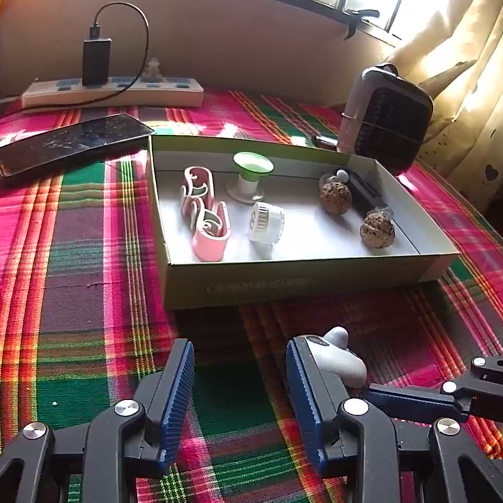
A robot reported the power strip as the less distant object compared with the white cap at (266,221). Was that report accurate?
no
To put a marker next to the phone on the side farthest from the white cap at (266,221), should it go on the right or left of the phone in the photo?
left
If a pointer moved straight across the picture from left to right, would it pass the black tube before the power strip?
no
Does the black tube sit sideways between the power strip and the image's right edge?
yes
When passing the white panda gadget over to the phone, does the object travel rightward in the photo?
no
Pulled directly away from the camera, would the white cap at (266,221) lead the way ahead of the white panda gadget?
yes
